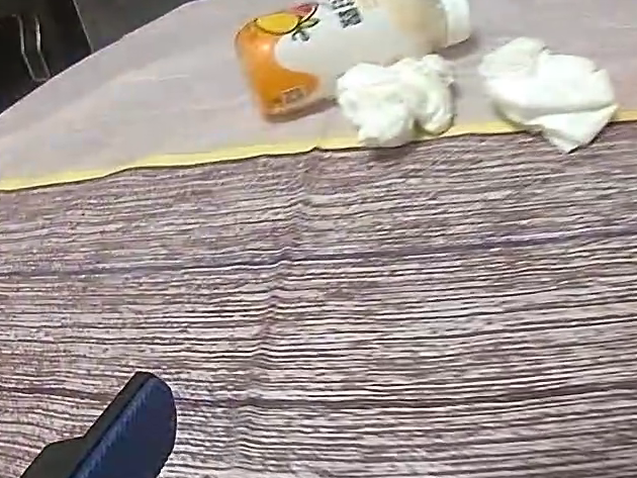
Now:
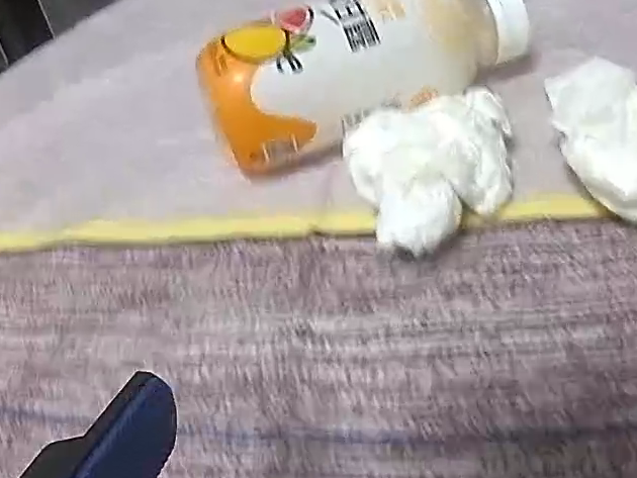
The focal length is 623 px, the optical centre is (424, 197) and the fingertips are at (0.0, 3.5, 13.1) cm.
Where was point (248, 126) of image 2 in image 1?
[271, 78]
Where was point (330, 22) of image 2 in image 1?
[329, 10]
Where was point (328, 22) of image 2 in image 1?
[327, 10]
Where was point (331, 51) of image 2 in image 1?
[329, 28]
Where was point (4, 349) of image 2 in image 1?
[81, 235]
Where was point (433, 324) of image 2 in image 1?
[393, 194]
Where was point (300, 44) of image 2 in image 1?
[308, 24]
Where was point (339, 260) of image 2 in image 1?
[332, 162]
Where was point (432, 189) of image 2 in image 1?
[394, 106]
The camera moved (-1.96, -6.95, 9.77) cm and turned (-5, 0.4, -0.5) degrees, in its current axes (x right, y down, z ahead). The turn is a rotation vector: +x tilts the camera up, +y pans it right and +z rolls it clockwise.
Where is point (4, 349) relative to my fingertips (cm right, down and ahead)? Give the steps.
Same point in image 1: (81, 235)
Lens distortion: too large to triangulate
Depth ≈ 20.9 cm
Right of the camera ≈ -17.4 cm
Down from the camera ≈ 6.3 cm
Offset = (right, down, depth) − fingertips = (-17.4, 6.3, 20.9) − (0.0, 3.5, 13.1) = (-17.4, 2.8, 7.8) cm
Would the fingertips close on that exact spot? no
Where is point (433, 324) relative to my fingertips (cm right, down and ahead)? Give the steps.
Same point in image 1: (393, 194)
Lens distortion: small
With the camera's turn undone = (393, 194) rotated by (5, -0.4, 0.5) degrees = (389, 139)
Disparity in y = 139 − 324 = -185 px
Pixels from centre = 139 − 197 = -58 px
Depth = (focal length × move down − pixels from centre × move ahead) / disparity = (623 × (-6.95) − (-58) × 9.77) / (-185) = (-4329.85 − (-566.66)) / (-185) = -3763.19 / (-185) = 20.3 cm
Right of the camera = (x − centre x) × depth / focal length = (433 − 424) × 20.3 / 623 = 0.3 cm
Down from the camera = (y − centre y) × depth / focal length = (324 − 197) × 20.3 / 623 = 4.1 cm
Offset = (right, down, depth) − fingertips = (0.3, 4.1, 20.3) − (0.0, 3.5, 13.1) = (0.3, 0.6, 7.2) cm
Would the fingertips close on that exact spot? no
